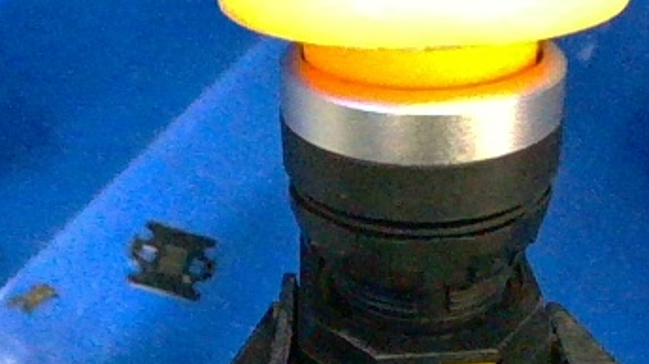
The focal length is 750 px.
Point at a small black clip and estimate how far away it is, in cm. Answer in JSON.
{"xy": [170, 259], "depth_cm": 30.6}
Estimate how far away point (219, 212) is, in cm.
32.0
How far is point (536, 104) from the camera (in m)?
0.073
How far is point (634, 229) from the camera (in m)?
0.398
